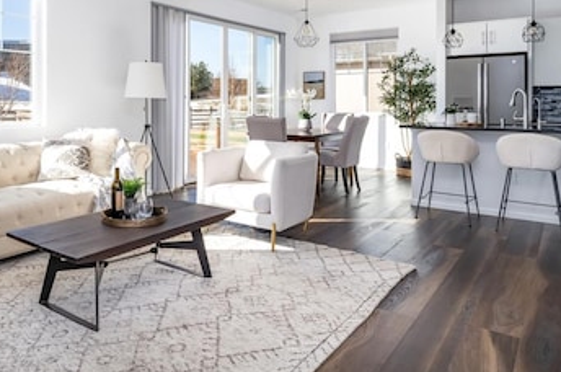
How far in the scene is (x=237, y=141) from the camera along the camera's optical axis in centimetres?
775

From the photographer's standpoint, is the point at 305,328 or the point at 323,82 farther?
the point at 323,82

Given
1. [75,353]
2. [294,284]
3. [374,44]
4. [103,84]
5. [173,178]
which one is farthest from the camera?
[374,44]

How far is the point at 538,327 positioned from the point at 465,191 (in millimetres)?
2677

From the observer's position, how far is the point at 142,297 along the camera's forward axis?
290 centimetres

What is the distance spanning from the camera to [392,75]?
327 inches

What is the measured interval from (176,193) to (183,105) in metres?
1.19

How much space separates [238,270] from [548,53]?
19.2 feet

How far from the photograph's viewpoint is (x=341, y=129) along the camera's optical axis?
7.24m

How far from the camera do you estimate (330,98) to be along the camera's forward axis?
29.6ft

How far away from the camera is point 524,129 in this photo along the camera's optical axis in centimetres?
514

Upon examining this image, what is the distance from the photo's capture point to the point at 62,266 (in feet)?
8.60

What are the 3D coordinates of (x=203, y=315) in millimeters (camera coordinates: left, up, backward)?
(436, -698, -2721)

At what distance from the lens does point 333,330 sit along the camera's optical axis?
8.75 feet

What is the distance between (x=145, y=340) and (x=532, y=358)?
179cm

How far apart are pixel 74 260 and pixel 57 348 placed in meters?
0.44

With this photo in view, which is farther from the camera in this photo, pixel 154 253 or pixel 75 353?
pixel 154 253

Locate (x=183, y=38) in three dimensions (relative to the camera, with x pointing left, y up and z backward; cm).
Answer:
(128, 194, -616)

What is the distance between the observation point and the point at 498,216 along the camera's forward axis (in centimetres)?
537

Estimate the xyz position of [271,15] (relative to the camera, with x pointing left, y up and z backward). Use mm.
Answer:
(169, 2891, -8141)

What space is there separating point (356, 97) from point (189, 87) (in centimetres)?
335

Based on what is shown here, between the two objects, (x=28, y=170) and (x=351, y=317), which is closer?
(x=351, y=317)

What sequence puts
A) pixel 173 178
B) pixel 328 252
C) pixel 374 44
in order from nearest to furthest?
1. pixel 328 252
2. pixel 173 178
3. pixel 374 44
